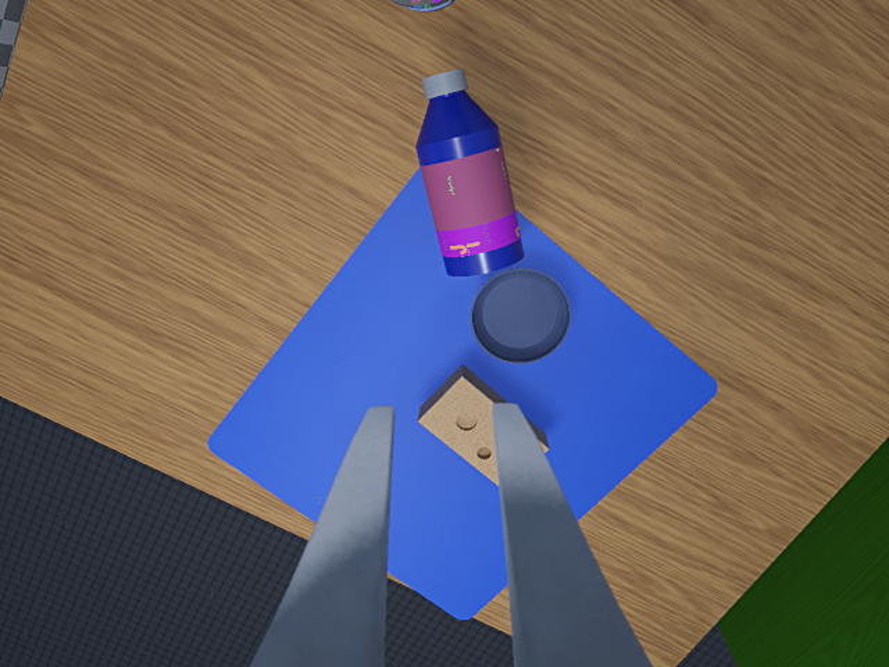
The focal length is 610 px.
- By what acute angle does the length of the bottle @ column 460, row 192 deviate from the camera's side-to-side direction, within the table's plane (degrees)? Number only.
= 76
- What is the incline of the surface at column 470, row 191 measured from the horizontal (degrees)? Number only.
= 3
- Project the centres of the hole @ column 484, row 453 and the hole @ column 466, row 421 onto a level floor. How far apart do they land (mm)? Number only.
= 34
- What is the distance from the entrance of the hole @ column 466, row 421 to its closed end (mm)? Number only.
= 5
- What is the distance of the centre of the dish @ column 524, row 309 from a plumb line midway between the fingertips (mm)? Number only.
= 105
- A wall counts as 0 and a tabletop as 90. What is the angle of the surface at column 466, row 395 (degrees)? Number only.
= 90
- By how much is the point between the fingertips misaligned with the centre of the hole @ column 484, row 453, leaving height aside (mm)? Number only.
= 213
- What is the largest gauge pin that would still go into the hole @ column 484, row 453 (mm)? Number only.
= 12
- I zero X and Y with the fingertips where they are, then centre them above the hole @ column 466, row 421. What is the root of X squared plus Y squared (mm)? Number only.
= 182
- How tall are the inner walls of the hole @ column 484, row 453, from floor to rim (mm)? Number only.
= 7
